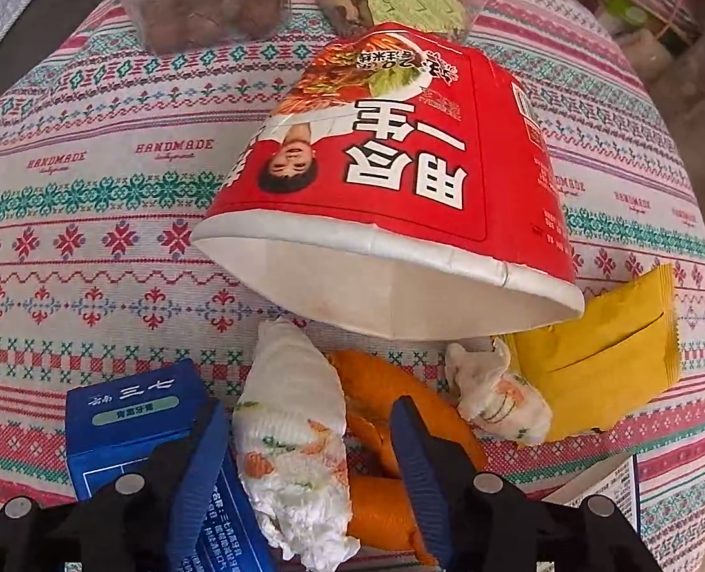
Of the two, the surface at (106, 0) and the surface at (203, 11), the one nearest the camera is the surface at (203, 11).
The surface at (184, 328) sits 0.153 m from the camera.
Between the surface at (505, 2) and the surface at (108, 385), the more distant from the lens is the surface at (505, 2).
The camera sees the surface at (634, 206) at a depth of 0.220 m.
The camera is separated from the surface at (555, 157) by 0.213 m.
